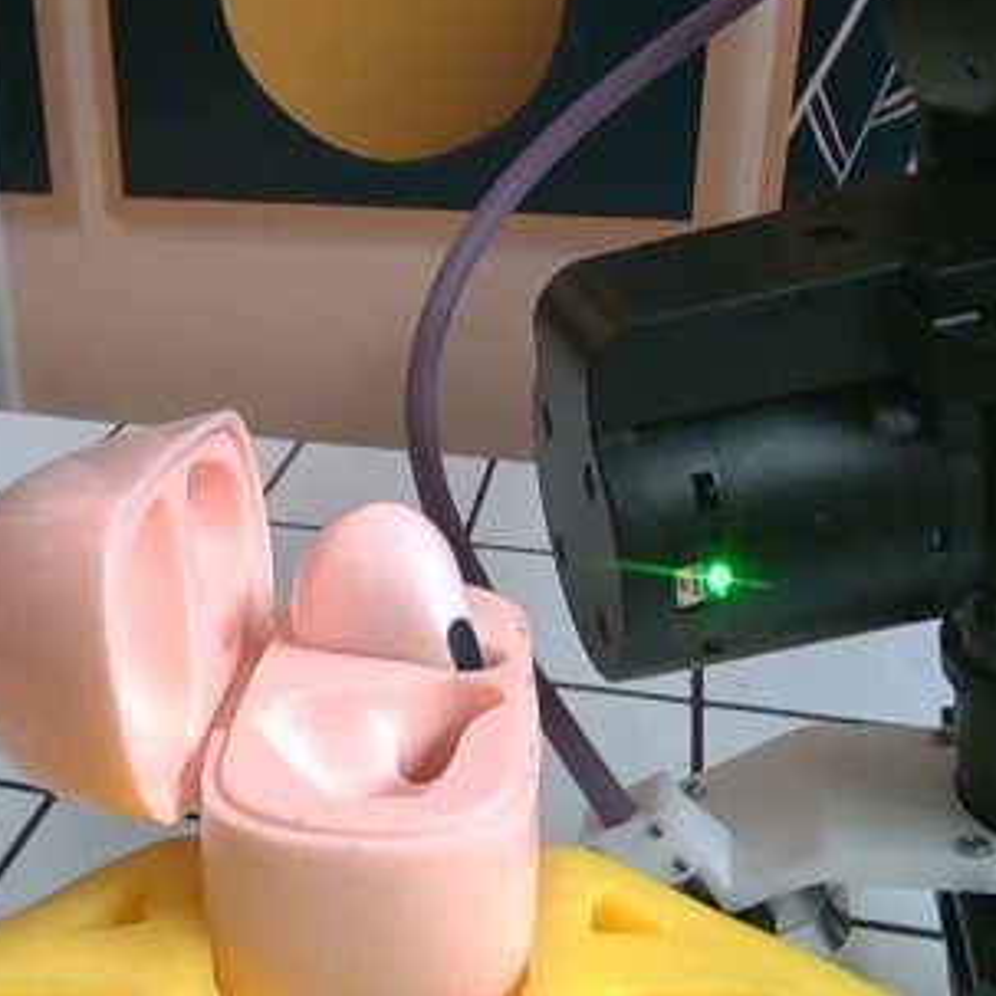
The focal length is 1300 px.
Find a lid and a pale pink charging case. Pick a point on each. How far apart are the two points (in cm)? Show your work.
Lid: at (113, 586), depth ≈ 8.2 cm
Pale pink charging case: at (126, 659), depth ≈ 8.3 cm
Offset across the image ≈ 0.5 cm
Depth offset = 8.3 - 8.2 = 0.1 cm
Straight-line distance = √(offset across the image² + depth offset²) = √(0.5² + 0.1²) = 0.5 cm
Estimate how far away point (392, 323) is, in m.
0.713
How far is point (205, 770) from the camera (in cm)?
8.0
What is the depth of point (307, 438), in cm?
74.9
